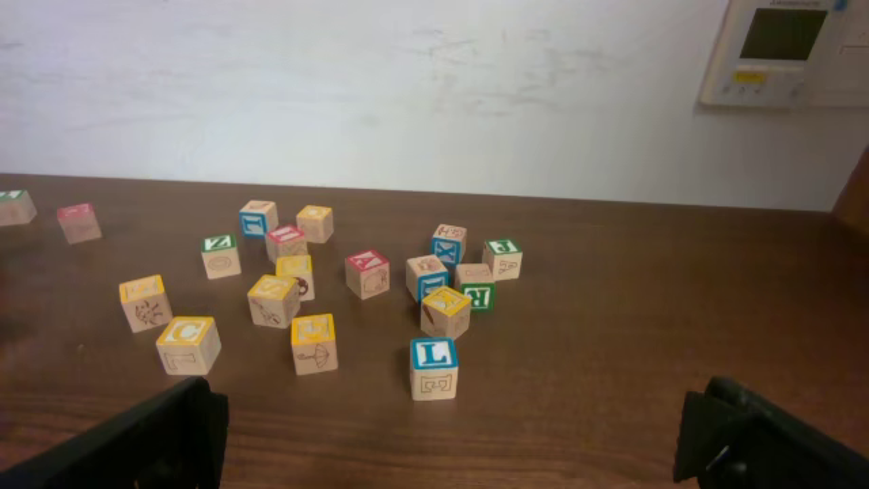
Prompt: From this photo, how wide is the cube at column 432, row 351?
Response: 3.1 centimetres.

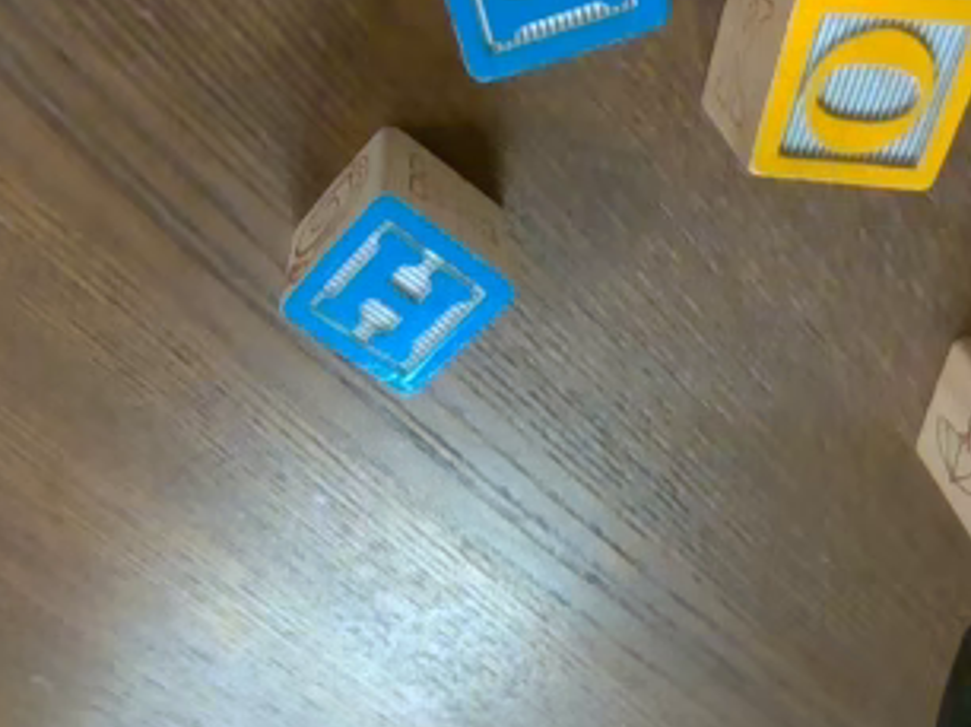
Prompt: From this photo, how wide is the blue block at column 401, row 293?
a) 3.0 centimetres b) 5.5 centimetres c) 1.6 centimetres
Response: a) 3.0 centimetres

